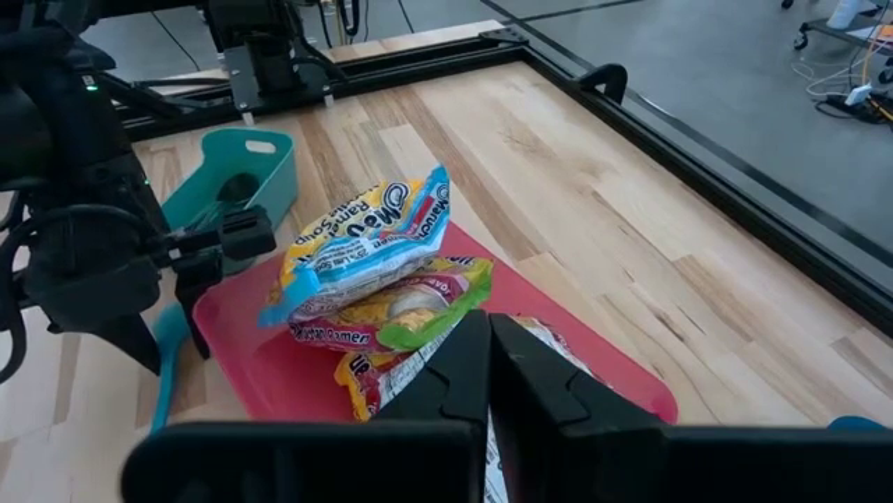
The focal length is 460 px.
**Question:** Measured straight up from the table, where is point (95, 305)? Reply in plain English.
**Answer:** Point (95, 305) is 11 cm above the table.

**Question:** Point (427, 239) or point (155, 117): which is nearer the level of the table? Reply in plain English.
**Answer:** The one that's lower is point (155, 117).

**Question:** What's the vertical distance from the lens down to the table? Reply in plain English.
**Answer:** The camera is 30 cm above the table.

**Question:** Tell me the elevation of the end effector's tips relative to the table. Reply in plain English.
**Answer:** To bring its tips level with the table, the hand must descend 21 cm.

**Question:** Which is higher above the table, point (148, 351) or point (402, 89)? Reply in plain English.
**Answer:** The one that's higher is point (148, 351).

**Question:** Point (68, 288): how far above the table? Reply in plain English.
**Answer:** Point (68, 288) is 12 cm above the table.

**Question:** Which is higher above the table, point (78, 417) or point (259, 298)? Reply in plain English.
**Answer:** Of point (78, 417) and point (259, 298), point (259, 298) is higher.

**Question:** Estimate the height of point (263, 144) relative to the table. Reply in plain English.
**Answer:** Measured up from the table, point (263, 144) is at 4 cm.

